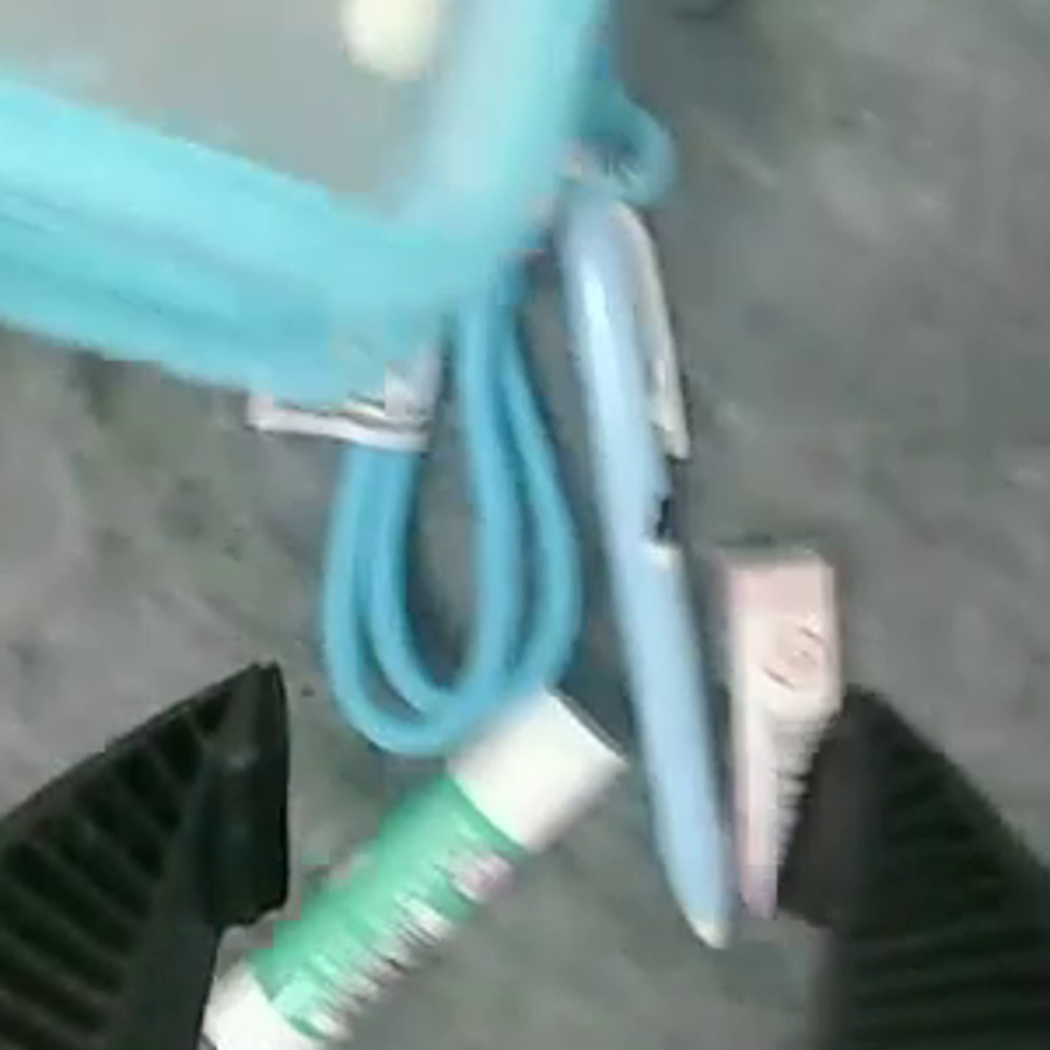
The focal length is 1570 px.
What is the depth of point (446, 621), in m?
0.269
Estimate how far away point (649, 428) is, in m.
0.258
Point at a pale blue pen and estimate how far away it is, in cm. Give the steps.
Location: (600, 236)
Edges: (593, 198), (701, 936)
Span in the image = √((701 - 593)² + (936 - 198)²) = 746 px
Physical span ≈ 12.8 cm
Distance = focal length · physical span / span in the image = 1570 · 12.8 / 746 = 26.9 cm
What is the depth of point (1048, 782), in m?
0.276
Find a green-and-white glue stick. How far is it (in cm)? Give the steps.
Location: (449, 848)
Edges: (365, 849), (448, 935)
Span in the image = √((448 - 365)² + (935 - 849)²) = 120 px
Physical span ≈ 1.9 cm
Distance = focal length · physical span / span in the image = 1570 · 1.9 / 120 = 24.9 cm
